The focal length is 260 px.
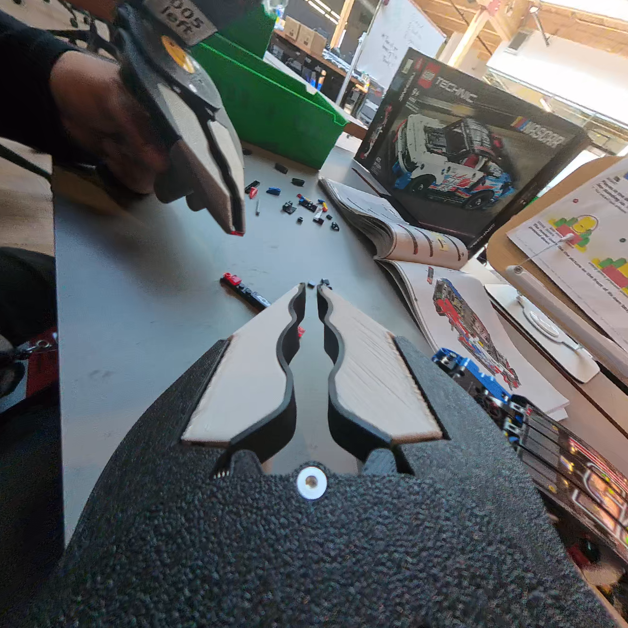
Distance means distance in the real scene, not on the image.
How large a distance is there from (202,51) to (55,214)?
13.62 inches

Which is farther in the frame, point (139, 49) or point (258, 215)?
point (258, 215)

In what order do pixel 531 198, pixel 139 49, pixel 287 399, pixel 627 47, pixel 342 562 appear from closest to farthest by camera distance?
pixel 342 562 < pixel 287 399 < pixel 139 49 < pixel 531 198 < pixel 627 47

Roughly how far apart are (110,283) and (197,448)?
180 mm

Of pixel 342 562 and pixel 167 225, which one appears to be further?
pixel 167 225

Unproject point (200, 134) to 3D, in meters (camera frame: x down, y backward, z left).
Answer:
(-0.131, -0.192, 0.083)

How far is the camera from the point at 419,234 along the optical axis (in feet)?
1.31

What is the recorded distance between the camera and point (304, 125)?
490 millimetres

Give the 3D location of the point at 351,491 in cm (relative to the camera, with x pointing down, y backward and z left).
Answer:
(3.4, -5.0, -0.7)

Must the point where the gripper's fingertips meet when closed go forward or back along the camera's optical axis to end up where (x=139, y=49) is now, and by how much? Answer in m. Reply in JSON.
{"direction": "forward", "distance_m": 0.019}

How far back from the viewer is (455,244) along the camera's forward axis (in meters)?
0.45

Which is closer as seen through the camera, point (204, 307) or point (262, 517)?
point (262, 517)

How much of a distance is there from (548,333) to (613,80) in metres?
7.58

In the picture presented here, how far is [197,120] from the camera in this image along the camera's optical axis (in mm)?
196

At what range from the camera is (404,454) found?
6.1 centimetres

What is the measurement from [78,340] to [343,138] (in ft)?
3.39

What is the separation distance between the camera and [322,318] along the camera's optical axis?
13.4 centimetres

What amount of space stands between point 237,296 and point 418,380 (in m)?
0.18

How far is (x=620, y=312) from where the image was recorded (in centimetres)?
37.3

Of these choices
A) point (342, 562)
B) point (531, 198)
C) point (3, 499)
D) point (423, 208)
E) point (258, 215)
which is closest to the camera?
point (342, 562)

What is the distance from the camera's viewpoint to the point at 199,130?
0.19 meters

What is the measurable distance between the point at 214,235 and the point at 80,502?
0.748 ft

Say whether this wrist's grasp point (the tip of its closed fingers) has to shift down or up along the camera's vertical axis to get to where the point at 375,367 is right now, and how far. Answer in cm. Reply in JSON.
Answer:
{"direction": "down", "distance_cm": 3.1}

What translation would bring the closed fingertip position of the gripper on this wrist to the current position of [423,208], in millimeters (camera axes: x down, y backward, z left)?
(-239, -476, -261)

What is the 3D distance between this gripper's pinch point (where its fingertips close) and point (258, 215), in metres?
0.23

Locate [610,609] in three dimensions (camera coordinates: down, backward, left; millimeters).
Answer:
(147, -132, -148)

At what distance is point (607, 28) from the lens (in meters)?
4.44
